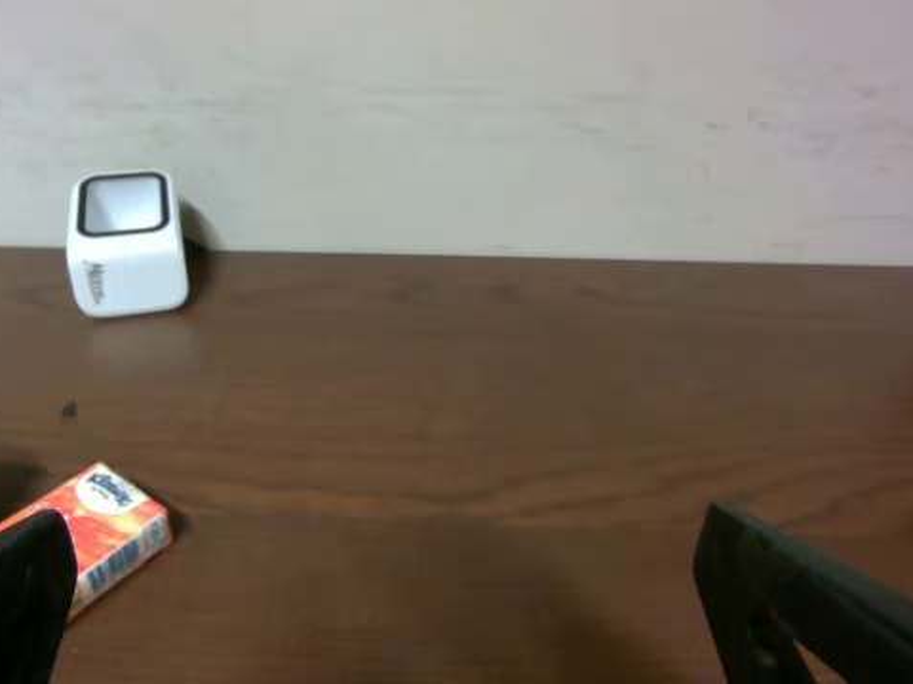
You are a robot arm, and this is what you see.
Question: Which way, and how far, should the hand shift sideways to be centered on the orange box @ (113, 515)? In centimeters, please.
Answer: 12.1 cm left.

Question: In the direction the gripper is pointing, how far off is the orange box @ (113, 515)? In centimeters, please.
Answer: Roughly 14.9 cm.

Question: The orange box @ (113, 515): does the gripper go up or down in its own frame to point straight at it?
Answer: Down.

